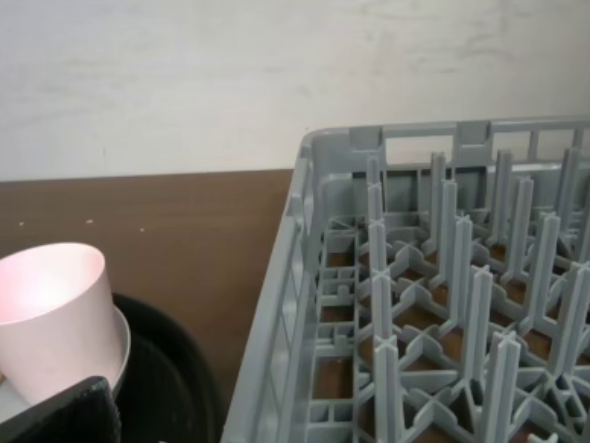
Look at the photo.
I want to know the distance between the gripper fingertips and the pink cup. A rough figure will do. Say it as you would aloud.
Twenty-three centimetres.
